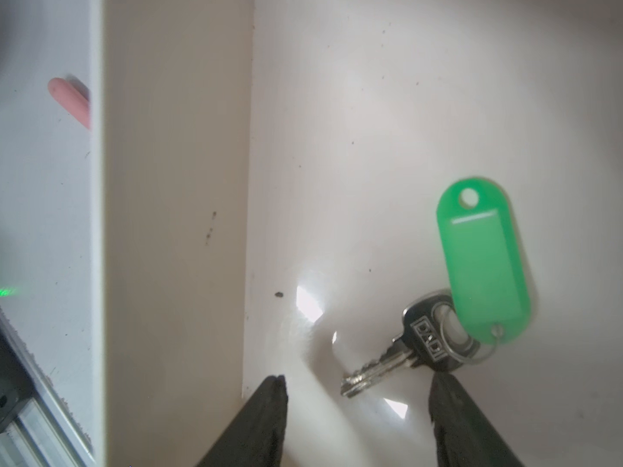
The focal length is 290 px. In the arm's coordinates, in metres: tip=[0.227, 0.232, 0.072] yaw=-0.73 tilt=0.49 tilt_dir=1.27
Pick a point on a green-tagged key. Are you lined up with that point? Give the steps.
Green-tagged key: pixel (482, 212)
Where the gripper would land: (353, 347)
Gap right in the picture ≈ 0.045 m
Gap up in the picture ≈ 0.051 m
Picture right, in the arm's axes = (cos(yaw), sin(yaw)) = (cos(-0.73), sin(-0.73)) = (0.745, -0.667)
Picture up, in the arm's axes = (-sin(yaw), cos(yaw)) = (0.667, 0.745)
Move = gap right · picture right + gap up · picture up = 0.045 · (0.745, -0.667) + 0.051 · (0.667, 0.745) = (0.068, 0.008) m
New position = tip + move = (0.227, 0.232) + (0.068, 0.008) = (0.295, 0.240) m
Distance to move = √(0.068² + 0.008²) = 0.068 m
Lined up (within 0.02 m)? 0.068 ≥ 0.02, so no
